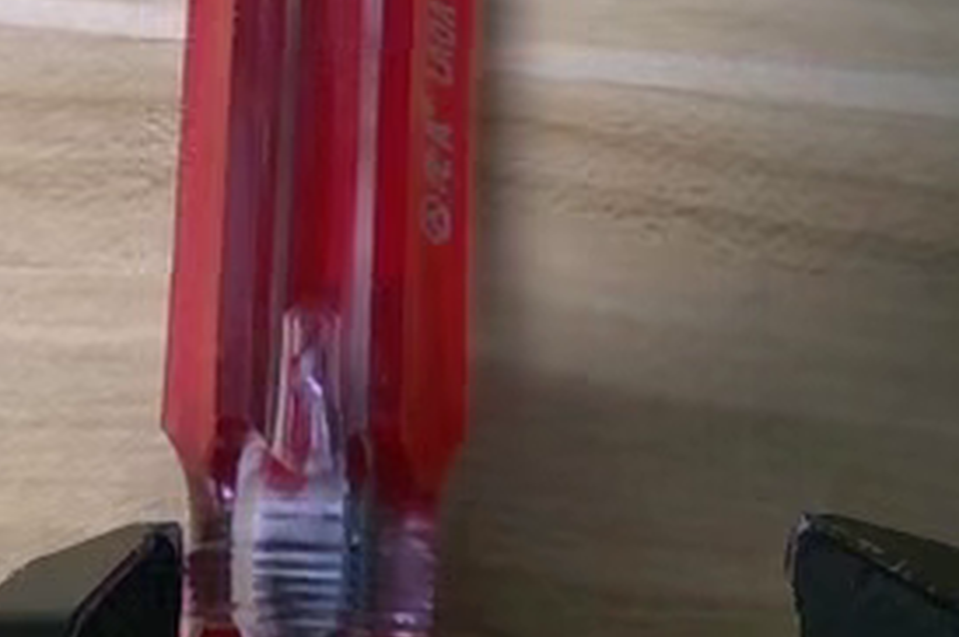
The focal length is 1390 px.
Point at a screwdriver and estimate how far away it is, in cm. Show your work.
Pixel: (313, 386)
Edge pixels: (188, 474), (443, 480)
Size in pixels = √((443 − 188)² + (480 − 474)²) = 255 px
Actual size ≈ 2.0 cm
Depth = focal length × actual size / size in pixels = 1390 × 2.0 / 255 = 10.9 cm
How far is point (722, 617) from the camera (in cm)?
11.6
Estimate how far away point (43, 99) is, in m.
0.13
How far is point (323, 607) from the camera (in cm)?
10.4
